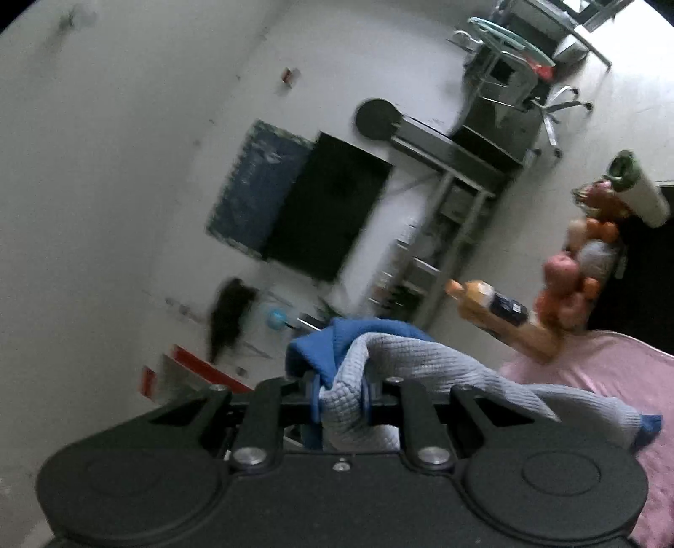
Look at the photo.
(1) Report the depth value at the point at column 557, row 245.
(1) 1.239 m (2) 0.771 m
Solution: 1
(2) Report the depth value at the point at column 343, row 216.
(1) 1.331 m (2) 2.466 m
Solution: 2
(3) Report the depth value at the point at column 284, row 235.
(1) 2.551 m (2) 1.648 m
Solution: 1
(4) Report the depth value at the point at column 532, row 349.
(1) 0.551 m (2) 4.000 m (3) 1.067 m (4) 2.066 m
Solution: 1
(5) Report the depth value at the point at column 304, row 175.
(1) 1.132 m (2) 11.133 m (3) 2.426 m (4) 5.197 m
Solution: 3
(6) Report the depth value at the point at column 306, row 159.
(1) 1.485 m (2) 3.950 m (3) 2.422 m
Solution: 3
